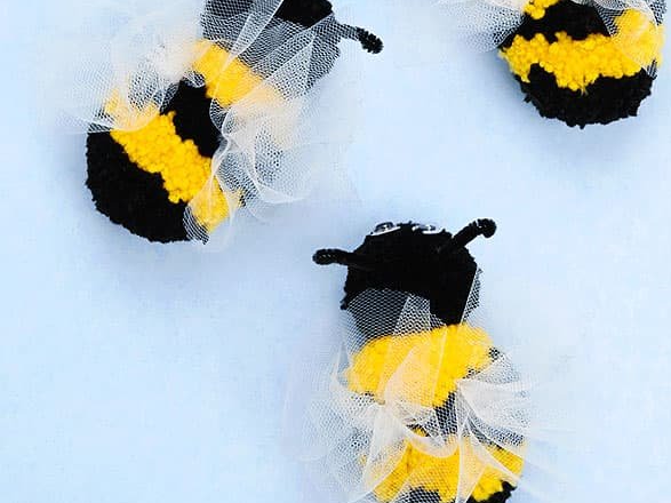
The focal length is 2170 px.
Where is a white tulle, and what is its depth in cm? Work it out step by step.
Position in the image: (245, 127)
Endpoints: (98, 52), (343, 134)
Size in pixels = √((343 - 98)² + (134 - 52)²) = 258 px
Actual size ≈ 7.2 cm
Distance = focal length × actual size / size in pixels = 2170 × 7.2 / 258 = 60.6 cm
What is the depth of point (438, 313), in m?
0.60
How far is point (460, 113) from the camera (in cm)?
63.8
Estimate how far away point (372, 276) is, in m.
0.61
